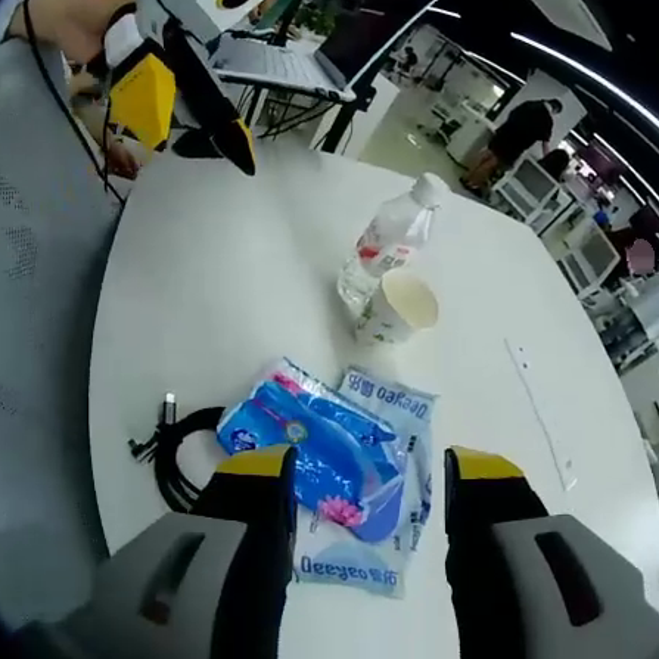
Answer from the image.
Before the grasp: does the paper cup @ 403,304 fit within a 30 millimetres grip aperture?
Nope

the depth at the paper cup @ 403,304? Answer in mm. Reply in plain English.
299 millimetres or so.

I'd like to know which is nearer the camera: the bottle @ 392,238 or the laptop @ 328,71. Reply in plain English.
I'd say the bottle.

